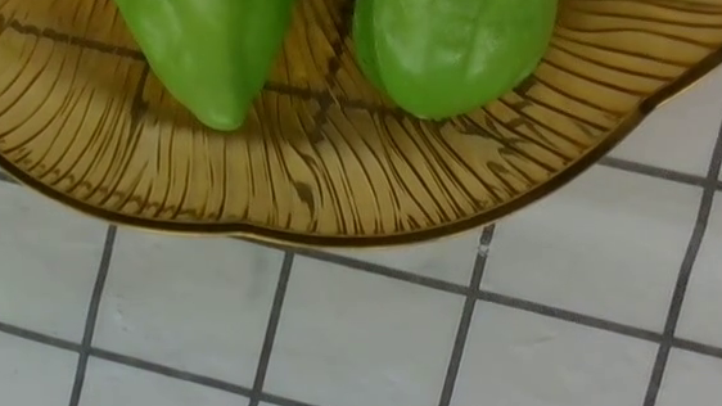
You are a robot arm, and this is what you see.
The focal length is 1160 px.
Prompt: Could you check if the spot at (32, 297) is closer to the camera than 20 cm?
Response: no

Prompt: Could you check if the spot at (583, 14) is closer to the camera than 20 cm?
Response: no

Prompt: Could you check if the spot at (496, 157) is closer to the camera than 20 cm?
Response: no

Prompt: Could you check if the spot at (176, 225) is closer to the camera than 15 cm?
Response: no

